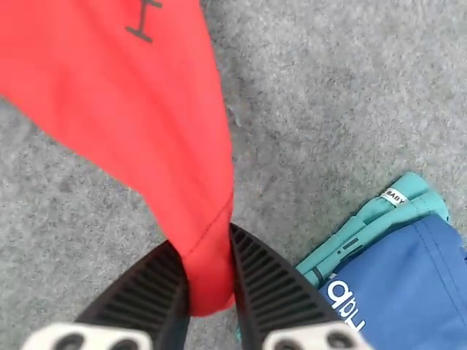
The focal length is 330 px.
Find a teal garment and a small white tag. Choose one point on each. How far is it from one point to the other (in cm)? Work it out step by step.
Teal garment: at (380, 216), depth ≈ 23.0 cm
Small white tag: at (391, 195), depth ≈ 24.1 cm
Offset across the image ≈ 1.9 cm
Depth offset = 24.1 − 23.0 = 1.1 cm
Straight-line distance = √(offset across the image² + depth offset²) = √(1.9² + 1.1²) = 2.2 cm
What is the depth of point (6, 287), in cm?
18.0
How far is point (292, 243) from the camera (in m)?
0.234
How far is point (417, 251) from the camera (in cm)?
21.1
